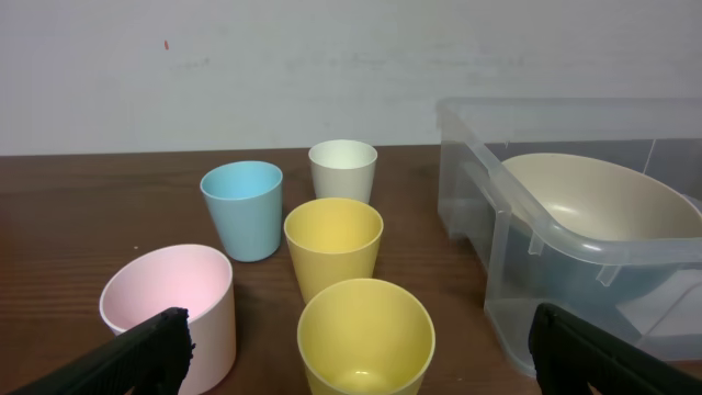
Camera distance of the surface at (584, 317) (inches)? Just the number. 8.6
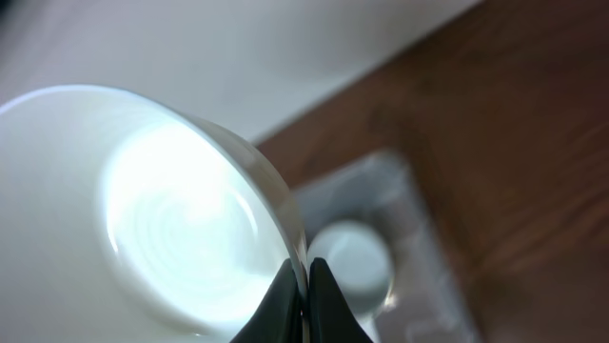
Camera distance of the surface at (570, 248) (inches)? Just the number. 13.3
